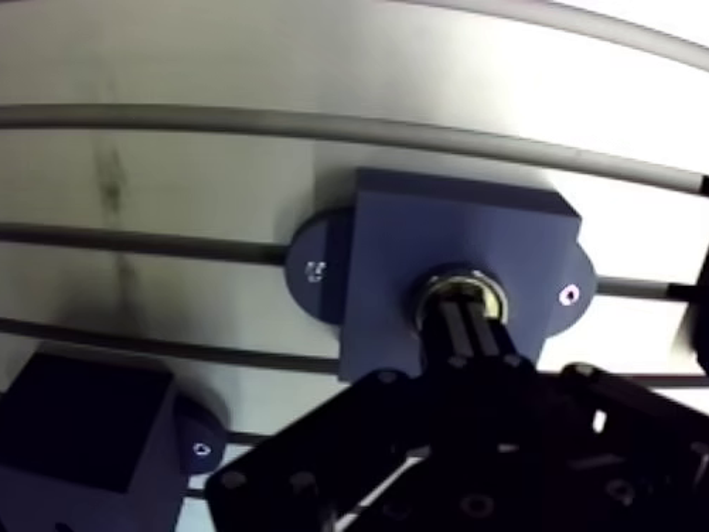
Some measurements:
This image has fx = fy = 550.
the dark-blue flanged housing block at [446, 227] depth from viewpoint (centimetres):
17.0
